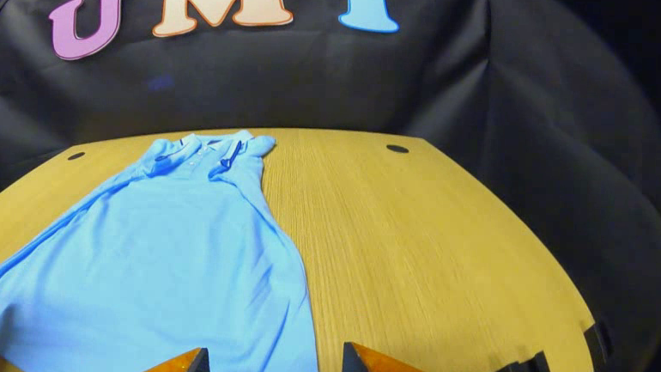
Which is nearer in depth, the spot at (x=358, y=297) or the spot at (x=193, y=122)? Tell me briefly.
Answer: Should be the spot at (x=358, y=297).
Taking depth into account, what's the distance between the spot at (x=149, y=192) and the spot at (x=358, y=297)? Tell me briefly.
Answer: 33.6 cm or so.
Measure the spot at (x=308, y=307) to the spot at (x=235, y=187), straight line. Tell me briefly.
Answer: I get 23.7 cm.
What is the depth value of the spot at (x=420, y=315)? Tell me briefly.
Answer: Close to 21.0 cm.
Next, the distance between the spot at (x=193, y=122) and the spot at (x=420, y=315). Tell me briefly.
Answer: Close to 72.0 cm.
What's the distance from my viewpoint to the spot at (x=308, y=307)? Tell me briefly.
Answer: Around 20.5 cm.
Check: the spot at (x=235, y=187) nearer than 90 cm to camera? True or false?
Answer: True.
